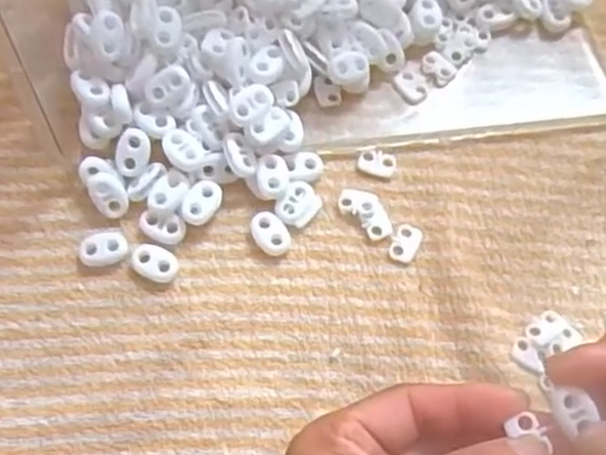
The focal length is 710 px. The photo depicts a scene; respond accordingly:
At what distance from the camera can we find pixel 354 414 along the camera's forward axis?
0.259m

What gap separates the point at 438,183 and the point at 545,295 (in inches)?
2.92

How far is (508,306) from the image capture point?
331 millimetres

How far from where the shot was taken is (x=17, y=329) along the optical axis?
1.049 ft

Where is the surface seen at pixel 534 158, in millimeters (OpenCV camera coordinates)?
(118, -34, 361)

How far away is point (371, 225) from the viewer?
13.44 inches

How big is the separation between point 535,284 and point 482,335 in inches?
1.56

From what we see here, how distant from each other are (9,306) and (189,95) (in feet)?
0.425

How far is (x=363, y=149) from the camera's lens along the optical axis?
0.359 meters

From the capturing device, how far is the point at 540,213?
35.0 cm

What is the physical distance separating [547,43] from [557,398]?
20.5cm

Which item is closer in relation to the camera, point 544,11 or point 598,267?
point 598,267

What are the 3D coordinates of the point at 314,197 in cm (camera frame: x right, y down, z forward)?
(0.6, -1.4, 34.5)

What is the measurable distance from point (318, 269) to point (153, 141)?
99 mm

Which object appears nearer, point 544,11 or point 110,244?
point 110,244

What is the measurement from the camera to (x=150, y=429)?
304 millimetres

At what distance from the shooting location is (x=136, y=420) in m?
0.305

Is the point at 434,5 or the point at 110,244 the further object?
the point at 434,5

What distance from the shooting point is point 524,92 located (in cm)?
37.3

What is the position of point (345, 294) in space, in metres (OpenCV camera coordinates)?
(0.020, 0.032, 0.331)
